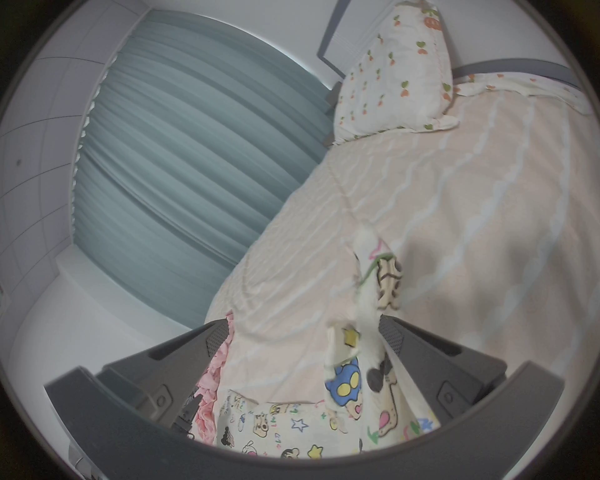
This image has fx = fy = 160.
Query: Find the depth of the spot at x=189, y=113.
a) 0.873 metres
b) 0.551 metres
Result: a
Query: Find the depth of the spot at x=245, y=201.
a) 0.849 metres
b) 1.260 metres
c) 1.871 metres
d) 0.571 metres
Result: b
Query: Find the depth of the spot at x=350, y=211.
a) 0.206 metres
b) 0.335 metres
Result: b
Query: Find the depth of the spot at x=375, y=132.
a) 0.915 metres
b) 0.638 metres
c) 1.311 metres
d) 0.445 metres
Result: d
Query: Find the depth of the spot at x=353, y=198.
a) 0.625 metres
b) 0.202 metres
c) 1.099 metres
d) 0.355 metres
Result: d
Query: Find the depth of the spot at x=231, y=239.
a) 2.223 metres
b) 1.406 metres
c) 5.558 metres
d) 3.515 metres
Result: b
